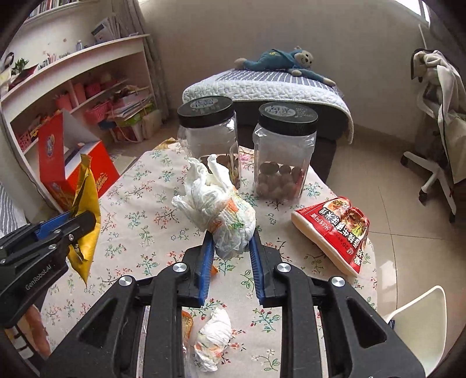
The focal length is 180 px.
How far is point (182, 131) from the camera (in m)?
0.269
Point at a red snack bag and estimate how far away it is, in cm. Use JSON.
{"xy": [338, 227], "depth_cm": 22.1}
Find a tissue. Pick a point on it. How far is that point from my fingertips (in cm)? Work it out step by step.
Where the fingertips would meet: pixel (234, 239), depth ~ 12.9 cm
Tissue: pixel (212, 203), depth ~ 9.8 cm
Forward = object depth - fingertip depth = 9.8 - 12.9 = -3.1 cm
Right of the fingertips ~ -1.2 cm
Down from the fingertips ~ -2.9 cm
Total distance = sqrt(forward**2 + right**2 + down**2) = sqrt((-3.1)**2 + (-1.2)**2 + (-2.9)**2) = 4.4 cm
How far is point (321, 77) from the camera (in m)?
0.518
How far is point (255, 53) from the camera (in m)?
0.828
